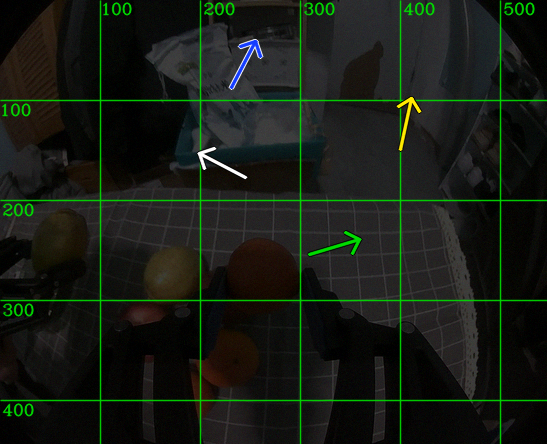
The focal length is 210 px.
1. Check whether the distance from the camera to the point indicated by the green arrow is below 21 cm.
no
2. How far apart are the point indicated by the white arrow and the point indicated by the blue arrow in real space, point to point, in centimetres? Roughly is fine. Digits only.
40
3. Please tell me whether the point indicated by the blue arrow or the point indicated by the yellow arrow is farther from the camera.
point indicated by the yellow arrow
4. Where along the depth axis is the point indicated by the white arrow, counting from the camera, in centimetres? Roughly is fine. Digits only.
43
